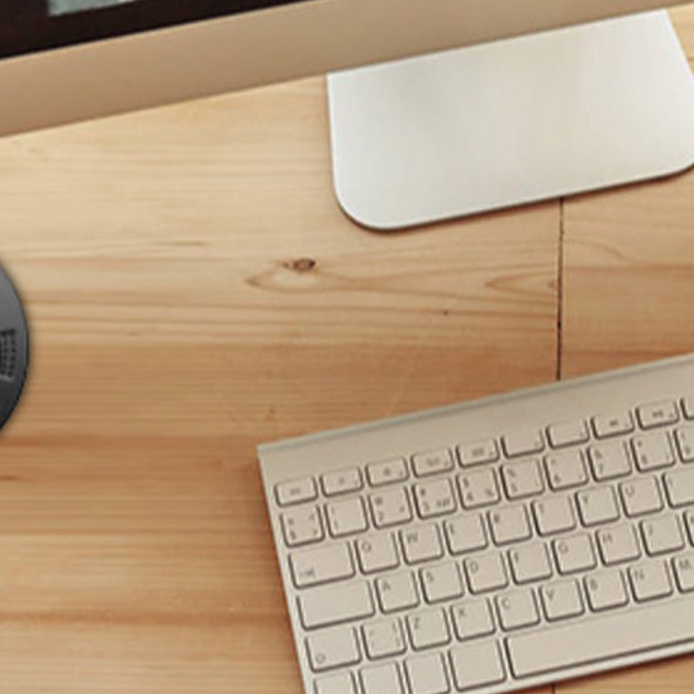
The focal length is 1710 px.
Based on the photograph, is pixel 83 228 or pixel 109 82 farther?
pixel 83 228

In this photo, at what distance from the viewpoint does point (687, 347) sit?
2.81 feet

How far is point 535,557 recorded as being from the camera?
80 cm

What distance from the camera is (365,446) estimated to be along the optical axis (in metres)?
0.83

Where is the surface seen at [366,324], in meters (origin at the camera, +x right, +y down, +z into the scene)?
(0.01, -0.01, 0.88)

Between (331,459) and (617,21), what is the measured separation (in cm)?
29

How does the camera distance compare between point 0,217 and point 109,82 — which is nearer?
point 109,82

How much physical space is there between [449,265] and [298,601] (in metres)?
0.20

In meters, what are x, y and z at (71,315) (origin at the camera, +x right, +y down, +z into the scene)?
(-0.14, -0.02, 0.89)

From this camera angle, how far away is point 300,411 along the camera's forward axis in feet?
2.82

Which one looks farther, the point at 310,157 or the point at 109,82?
the point at 310,157

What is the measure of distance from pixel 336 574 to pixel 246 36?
0.25 m

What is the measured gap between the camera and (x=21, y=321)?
0.89m

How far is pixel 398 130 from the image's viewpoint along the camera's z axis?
0.90 m

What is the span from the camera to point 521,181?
2.90 ft

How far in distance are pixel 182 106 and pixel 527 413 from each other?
26 centimetres

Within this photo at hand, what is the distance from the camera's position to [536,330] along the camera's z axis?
868 millimetres

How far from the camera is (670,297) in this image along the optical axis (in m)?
0.87

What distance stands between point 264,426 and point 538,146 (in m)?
0.20

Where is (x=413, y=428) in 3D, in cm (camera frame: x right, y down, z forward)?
(3, 4, 83)

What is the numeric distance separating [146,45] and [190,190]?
160 mm
